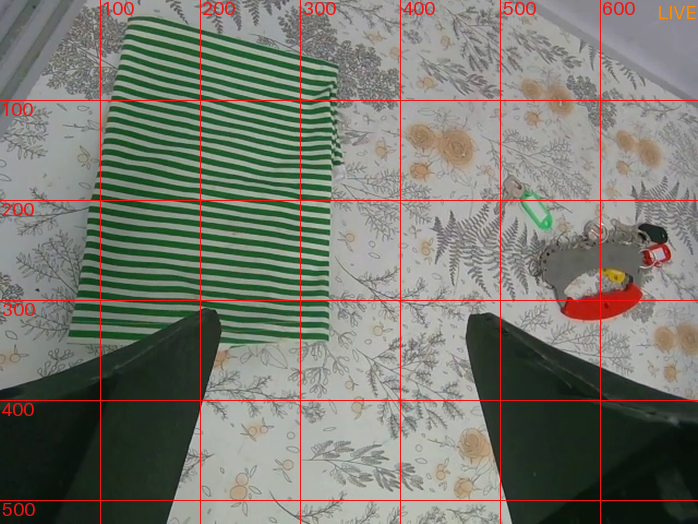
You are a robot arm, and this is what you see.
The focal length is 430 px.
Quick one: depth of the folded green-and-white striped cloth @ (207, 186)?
14.0 in

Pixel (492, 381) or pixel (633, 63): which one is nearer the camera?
pixel (492, 381)

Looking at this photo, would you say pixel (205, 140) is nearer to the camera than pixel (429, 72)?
yes

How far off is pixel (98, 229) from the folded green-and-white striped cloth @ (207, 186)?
3.5 in

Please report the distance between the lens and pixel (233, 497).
12.9 in

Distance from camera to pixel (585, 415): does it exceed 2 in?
yes

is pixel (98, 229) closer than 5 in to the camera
no

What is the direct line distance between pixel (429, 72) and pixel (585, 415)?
18.0 in

